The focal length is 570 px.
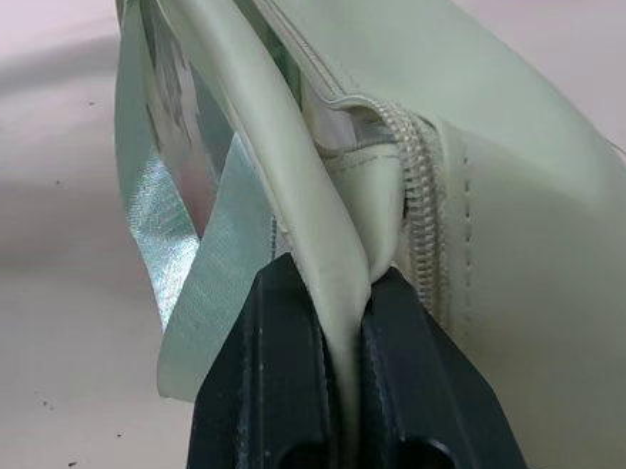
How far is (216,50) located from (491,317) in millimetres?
65

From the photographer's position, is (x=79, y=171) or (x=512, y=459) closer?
(x=512, y=459)

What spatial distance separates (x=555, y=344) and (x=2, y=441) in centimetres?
21.8

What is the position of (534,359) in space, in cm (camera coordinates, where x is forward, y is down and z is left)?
(9.7, 2.1, -3.6)

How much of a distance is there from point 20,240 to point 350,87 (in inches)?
10.15

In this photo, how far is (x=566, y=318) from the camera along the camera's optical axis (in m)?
0.096

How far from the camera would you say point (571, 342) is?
0.097 metres

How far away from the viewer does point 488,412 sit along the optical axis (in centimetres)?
6.4

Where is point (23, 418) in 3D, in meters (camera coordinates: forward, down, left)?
(0.228, 0.077, 0.121)

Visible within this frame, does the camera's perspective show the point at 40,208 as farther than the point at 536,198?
Yes

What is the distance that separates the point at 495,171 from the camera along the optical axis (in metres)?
0.090

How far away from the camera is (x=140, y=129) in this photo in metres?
0.200

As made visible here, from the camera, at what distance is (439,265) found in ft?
0.293

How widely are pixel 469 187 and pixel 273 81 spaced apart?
0.035 metres

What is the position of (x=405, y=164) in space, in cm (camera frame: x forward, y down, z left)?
(8.5, -1.0, -1.4)

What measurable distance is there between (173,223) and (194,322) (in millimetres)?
82

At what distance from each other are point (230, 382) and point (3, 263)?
11.03 inches

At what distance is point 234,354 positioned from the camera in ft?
0.221

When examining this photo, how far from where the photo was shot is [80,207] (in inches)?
12.78

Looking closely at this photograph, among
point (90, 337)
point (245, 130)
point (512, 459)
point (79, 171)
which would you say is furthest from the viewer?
point (79, 171)

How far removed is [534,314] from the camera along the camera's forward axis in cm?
9.5

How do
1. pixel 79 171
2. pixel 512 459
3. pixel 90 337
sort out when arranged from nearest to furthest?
pixel 512 459
pixel 90 337
pixel 79 171

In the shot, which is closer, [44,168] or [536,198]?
[536,198]
